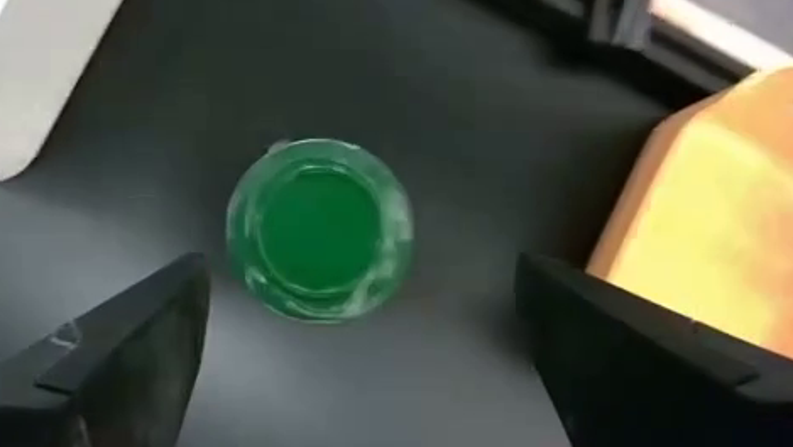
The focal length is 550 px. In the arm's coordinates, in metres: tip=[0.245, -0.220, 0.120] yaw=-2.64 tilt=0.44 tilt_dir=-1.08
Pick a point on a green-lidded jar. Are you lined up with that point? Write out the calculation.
Green-lidded jar: pixel (320, 231)
Where the gripper would land: (367, 271)
Offset right in the image ≈ -0.012 m
Offset up in the image ≈ 0.010 m
Image right, in the arm's axes = (cos(yaw), sin(yaw)) = (cos(-2.64), sin(-2.64)) = (-0.877, -0.481)
Image up, in the arm's axes = (-sin(yaw), cos(yaw)) = (0.481, -0.877)
Move = offset right · image right + offset up · image up = -0.012 · (-0.877, -0.481) + 0.010 · (0.481, -0.877) = (0.015, -0.003) m
New position = tip + move = (0.245, -0.220) + (0.015, -0.003) = (0.260, -0.223) m
Length of the move = √(0.015² + (-0.003)²) = 0.015 m
Lined up (within 0.02 m)? 0.015 < 0.02, so yes
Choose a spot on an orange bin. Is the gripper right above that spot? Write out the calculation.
Orange bin: pixel (749, 217)
Where the gripper would land: (367, 271)
Offset right in the image ≈ 0.180 m
Offset up in the image ≈ 0.015 m
Image right, in the arm's axes = (cos(yaw), sin(yaw)) = (cos(-2.64), sin(-2.64)) = (-0.877, -0.481)
Image up, in the arm's axes = (-sin(yaw), cos(yaw)) = (0.481, -0.877)
Move = offset right · image right + offset up · image up = 0.180 · (-0.877, -0.481) + 0.015 · (0.481, -0.877) = (-0.151, -0.100) m
New position = tip + move = (0.245, -0.220) + (-0.151, -0.100) = (0.094, -0.320) m
Length of the move = √((-0.151)² + (-0.100)²) = 0.181 m
Lined up (within 0.02 m)? 0.181 ≥ 0.02, so no
